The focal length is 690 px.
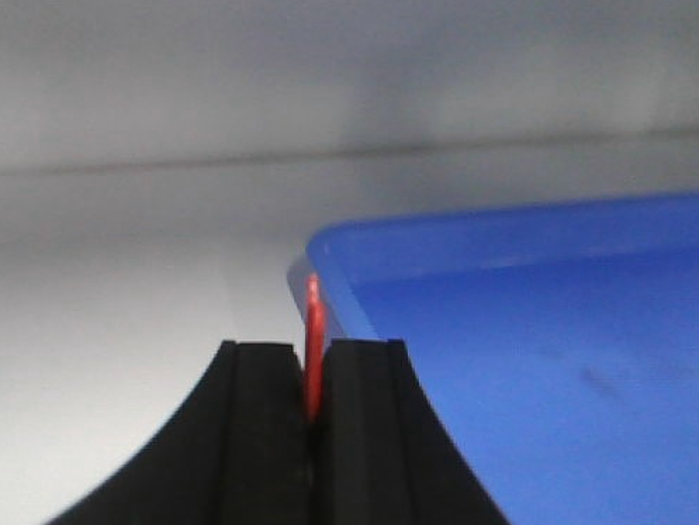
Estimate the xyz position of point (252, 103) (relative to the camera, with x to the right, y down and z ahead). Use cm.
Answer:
(-8.0, -13.2, 56.4)

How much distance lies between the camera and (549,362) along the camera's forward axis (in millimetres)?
363

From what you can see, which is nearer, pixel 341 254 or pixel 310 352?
pixel 310 352

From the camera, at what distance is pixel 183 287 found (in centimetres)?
40.9

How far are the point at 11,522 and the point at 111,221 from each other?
25.2 centimetres

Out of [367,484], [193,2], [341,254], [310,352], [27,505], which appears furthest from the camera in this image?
[193,2]

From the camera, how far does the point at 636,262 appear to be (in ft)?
1.51

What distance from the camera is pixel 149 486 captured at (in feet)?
0.26

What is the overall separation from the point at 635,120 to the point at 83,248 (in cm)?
51.9

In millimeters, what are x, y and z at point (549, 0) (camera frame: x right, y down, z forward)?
(171, -225, 594)

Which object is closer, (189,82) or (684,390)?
(684,390)

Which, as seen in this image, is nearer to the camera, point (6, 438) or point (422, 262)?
point (6, 438)

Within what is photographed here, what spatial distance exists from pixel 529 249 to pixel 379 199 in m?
0.13

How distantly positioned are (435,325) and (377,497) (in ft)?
1.01

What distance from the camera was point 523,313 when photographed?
1.318 ft

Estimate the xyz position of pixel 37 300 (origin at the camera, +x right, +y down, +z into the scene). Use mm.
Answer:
(-177, 21, 389)

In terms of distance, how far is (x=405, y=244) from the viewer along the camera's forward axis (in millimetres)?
425

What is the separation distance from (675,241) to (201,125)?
36.3 cm

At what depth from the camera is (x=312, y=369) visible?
4.13 inches

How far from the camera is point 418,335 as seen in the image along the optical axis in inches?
14.83

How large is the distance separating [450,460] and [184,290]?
33.6cm

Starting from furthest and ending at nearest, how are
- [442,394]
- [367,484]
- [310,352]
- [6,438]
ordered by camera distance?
1. [442,394]
2. [6,438]
3. [310,352]
4. [367,484]

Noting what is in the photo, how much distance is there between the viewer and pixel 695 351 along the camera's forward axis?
37.9 centimetres
